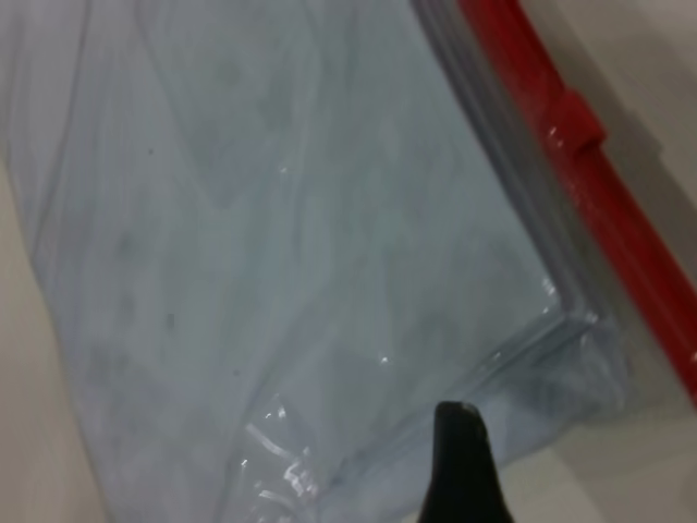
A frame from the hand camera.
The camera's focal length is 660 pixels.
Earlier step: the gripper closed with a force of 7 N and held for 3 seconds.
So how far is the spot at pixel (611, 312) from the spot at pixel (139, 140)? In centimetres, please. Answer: From the spot at pixel (611, 312) to the spot at pixel (139, 140) it is 18.8 cm.
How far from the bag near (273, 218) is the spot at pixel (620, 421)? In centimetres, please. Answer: distance from the spot at pixel (620, 421) to the bag near (273, 218) is roughly 12.0 cm
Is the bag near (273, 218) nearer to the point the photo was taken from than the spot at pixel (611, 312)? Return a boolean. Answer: False
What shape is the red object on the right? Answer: It is long, narrow and mostly straight, with a raised piece partway along it.
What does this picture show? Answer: It shows a blurry close-up of a pale, flat item in clear plastic beside a red strip, with a dark gripper tip at the bottom.
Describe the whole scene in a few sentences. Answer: A clear plastic bag or wrapping with something flat and pale grey-blue inside lies on a light beige surface. A long red strip or rod with a raised piece on it runs diagonally along the right side. A dark, rounded fingertip, probably the gripper's, comes in from the bottom edge, and the image is somewhat blurry.
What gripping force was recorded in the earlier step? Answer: 7 N
